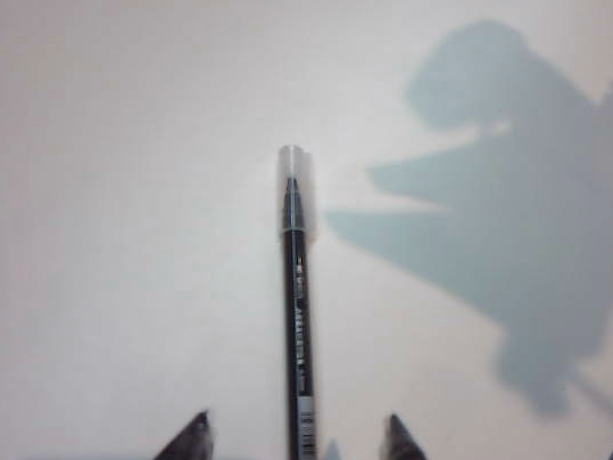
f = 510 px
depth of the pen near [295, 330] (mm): 157
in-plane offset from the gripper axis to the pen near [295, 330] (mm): left 7 and down 24
